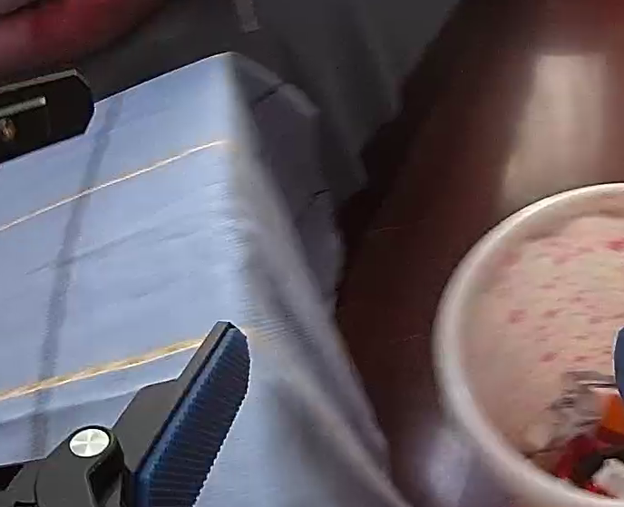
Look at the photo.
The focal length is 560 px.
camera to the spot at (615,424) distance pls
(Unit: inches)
16.2
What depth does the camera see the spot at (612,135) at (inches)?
38.3
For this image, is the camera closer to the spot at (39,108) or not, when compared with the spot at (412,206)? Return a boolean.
True
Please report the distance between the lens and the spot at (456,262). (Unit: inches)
34.9
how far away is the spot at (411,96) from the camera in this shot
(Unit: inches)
49.7
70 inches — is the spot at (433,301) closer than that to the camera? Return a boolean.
True
